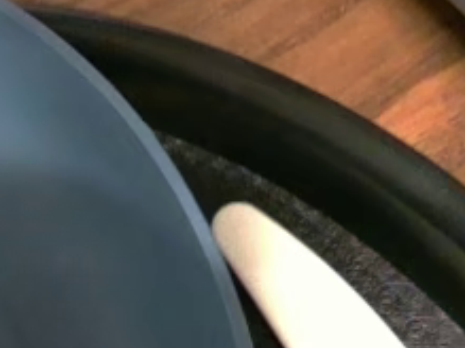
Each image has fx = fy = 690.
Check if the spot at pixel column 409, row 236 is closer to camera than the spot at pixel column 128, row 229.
No.
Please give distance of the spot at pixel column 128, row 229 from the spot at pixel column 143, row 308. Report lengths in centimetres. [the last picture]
About 1.6 cm.
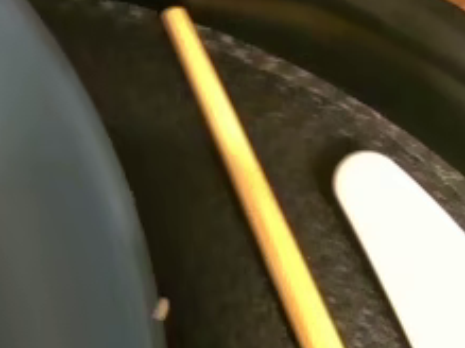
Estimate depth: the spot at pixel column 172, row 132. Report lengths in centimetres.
About 13.9 cm.
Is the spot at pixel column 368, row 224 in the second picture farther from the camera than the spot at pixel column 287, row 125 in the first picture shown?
No.
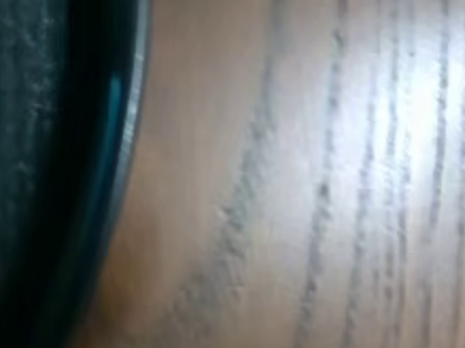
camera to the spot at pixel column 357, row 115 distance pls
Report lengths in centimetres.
About 17.4 cm.
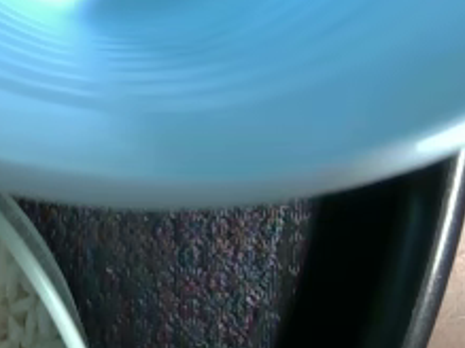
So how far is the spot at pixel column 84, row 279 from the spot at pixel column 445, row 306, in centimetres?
About 6.4 cm.
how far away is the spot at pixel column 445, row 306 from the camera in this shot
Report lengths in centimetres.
About 12.8 cm.
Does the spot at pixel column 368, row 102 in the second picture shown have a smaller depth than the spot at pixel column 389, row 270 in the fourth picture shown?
No.
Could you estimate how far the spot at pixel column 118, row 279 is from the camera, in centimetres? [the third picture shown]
About 16.4 cm.
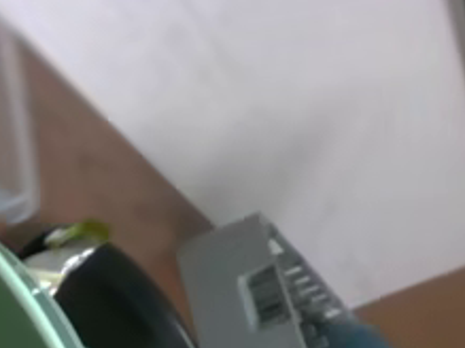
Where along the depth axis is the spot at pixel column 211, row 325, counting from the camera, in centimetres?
About 70.8 cm.
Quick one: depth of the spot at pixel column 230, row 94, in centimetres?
About 76.8 cm.
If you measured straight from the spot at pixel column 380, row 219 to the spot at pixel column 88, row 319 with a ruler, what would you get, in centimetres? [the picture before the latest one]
About 5.2 cm.
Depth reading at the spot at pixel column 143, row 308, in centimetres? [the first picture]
About 13.0 cm.
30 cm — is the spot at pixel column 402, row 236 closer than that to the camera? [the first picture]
Yes.
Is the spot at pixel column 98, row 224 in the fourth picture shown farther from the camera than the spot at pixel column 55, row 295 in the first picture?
No.
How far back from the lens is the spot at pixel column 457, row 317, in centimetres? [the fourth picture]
About 12.8 cm.
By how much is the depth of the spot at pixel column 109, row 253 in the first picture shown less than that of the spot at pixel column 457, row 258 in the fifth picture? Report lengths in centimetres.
111.0 cm.
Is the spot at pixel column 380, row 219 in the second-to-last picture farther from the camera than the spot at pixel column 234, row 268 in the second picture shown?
No.
